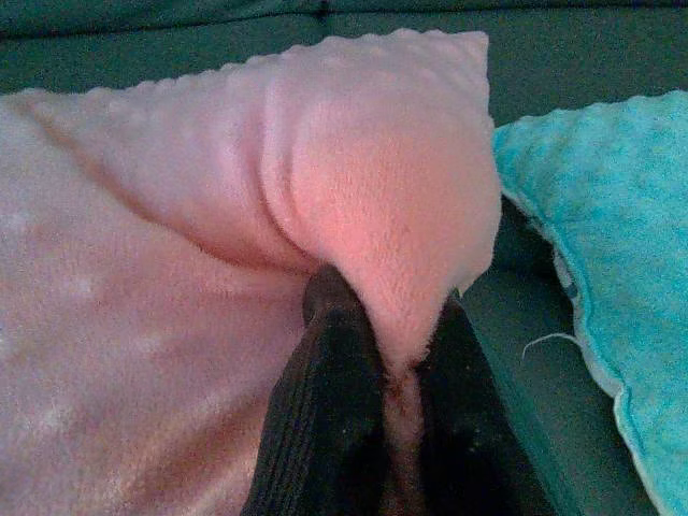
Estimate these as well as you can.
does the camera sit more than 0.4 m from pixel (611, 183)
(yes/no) No
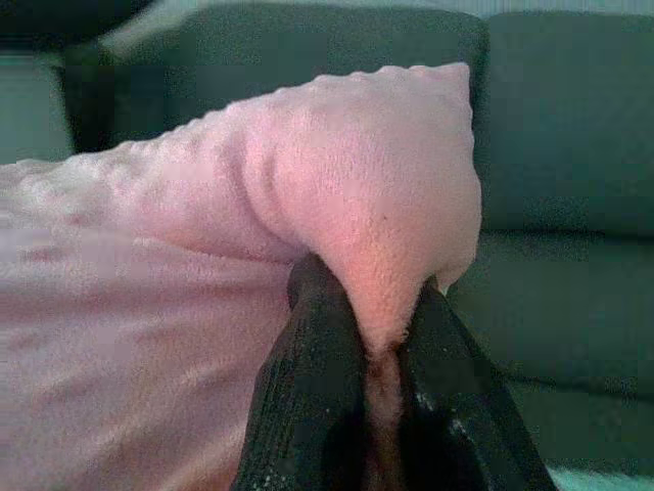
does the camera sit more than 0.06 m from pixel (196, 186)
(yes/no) Yes
